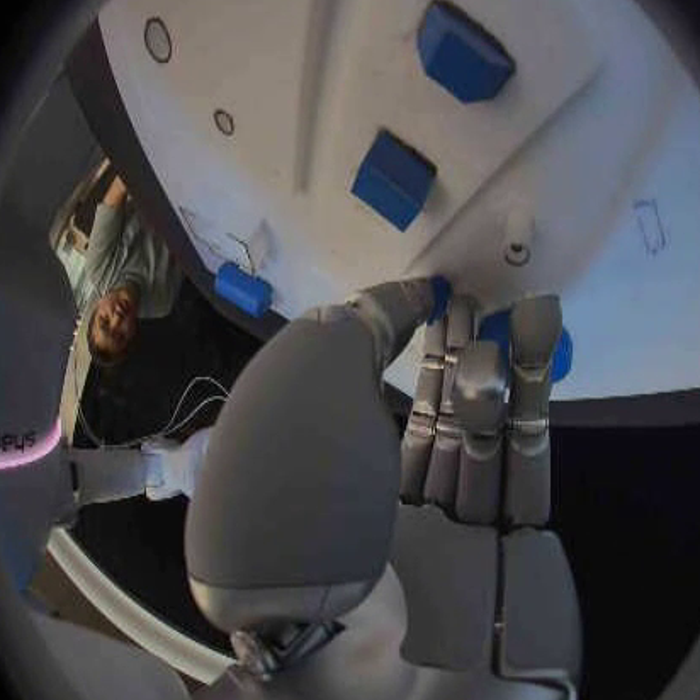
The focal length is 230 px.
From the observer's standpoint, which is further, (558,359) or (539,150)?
(558,359)

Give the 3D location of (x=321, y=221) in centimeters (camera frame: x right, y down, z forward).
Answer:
(-1.7, -5.8, 12.5)

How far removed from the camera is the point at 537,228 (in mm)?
65

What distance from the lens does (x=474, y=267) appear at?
0.100m

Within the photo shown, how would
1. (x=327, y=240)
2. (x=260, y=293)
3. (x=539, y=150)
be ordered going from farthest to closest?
(x=260, y=293)
(x=327, y=240)
(x=539, y=150)

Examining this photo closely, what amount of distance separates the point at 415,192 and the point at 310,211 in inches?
3.06

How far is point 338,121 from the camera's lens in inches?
2.82

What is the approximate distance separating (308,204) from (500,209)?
9.5cm

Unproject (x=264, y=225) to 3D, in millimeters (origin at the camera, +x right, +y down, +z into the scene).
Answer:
(-62, -72, 154)

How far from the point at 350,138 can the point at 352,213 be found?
0.116 ft

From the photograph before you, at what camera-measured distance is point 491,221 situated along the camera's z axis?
76mm

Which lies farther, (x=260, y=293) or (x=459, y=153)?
(x=260, y=293)

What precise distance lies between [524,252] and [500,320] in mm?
56

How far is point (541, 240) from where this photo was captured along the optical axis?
0.221 feet

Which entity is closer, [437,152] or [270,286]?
[437,152]

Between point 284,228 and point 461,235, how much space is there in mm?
112

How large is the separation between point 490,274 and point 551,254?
3.2 cm

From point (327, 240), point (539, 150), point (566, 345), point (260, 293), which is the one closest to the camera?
point (539, 150)

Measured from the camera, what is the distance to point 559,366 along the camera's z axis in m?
0.094

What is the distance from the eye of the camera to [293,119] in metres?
0.073

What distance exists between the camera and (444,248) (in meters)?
0.101

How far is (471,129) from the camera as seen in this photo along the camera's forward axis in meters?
0.049

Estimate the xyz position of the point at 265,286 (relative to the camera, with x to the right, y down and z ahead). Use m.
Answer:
(-0.092, -0.056, 0.245)
